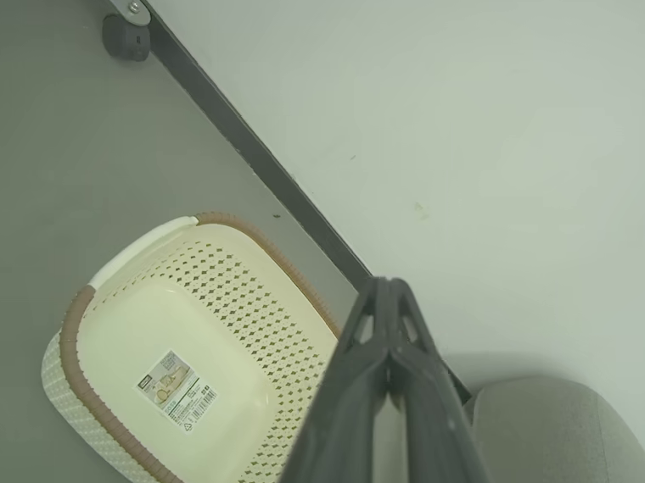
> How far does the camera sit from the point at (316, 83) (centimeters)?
62.7cm from the camera.
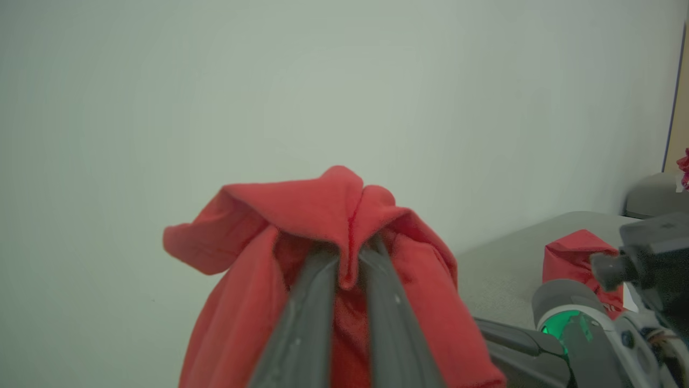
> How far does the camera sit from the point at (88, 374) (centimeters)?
42.2cm from the camera.
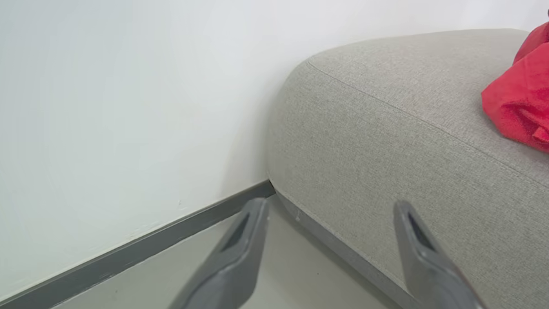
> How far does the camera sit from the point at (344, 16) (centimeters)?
60.4cm from the camera.
